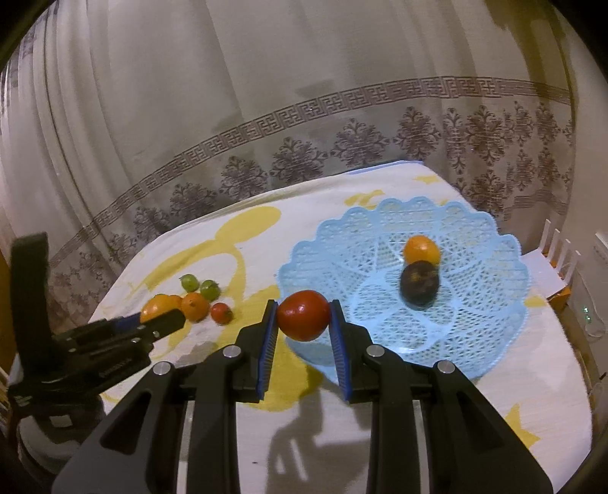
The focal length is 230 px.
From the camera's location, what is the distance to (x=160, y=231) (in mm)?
685

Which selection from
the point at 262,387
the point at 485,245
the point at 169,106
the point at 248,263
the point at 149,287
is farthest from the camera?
the point at 169,106

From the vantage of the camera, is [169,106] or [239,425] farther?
[169,106]

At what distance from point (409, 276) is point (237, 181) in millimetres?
522

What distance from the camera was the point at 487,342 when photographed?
4.49 inches

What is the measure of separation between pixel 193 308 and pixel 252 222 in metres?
0.231

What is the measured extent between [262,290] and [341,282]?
0.112 m

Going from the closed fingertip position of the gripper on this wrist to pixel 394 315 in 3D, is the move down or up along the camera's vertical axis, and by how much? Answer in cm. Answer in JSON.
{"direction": "down", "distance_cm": 2.3}

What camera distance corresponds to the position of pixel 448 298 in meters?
0.184

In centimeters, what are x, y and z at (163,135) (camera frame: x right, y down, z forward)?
(-36.7, -30.3, 48.6)

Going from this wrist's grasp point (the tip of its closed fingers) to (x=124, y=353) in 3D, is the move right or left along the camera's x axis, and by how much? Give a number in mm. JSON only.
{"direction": "left", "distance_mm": 107}

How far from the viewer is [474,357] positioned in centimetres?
11.2

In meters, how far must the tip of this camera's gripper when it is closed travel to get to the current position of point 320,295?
0.020

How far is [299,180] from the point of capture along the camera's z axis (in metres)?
0.587

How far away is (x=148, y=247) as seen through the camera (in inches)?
22.31

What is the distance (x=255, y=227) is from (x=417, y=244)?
12.15 inches

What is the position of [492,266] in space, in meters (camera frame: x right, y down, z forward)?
(0.172, 0.016, 0.159)

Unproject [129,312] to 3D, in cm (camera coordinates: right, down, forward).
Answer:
(-33.8, 12.3, 35.3)

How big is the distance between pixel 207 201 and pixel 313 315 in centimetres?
59.5

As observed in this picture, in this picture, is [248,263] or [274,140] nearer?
[248,263]

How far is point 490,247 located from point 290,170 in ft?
1.600

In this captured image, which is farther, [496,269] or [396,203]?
[396,203]

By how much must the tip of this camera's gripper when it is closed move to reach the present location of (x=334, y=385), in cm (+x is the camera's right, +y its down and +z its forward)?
(2.6, 7.7, 4.0)

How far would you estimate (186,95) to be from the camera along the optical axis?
42.9 centimetres

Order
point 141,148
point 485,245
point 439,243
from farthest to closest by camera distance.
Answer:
1. point 141,148
2. point 439,243
3. point 485,245

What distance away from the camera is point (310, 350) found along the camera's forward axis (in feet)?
0.485

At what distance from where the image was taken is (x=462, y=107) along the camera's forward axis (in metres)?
0.343
